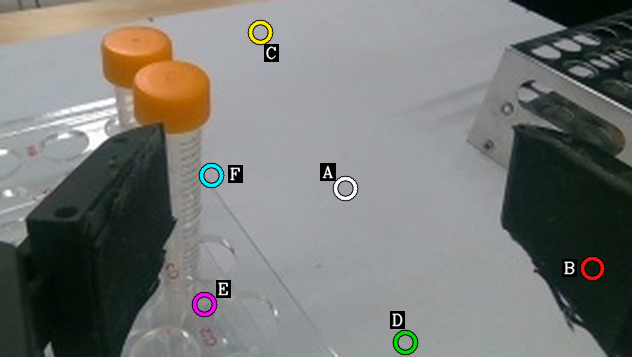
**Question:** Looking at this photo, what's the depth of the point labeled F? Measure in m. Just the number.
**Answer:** 0.279

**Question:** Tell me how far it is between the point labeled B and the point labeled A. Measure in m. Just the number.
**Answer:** 0.210

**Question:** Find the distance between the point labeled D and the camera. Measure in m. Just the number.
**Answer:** 0.221

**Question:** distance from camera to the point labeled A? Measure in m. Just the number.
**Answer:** 0.288

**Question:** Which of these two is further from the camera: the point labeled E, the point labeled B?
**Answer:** point labeled E

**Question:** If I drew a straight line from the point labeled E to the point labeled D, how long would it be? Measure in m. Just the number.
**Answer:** 0.113

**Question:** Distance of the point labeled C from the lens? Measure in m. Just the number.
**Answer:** 0.420

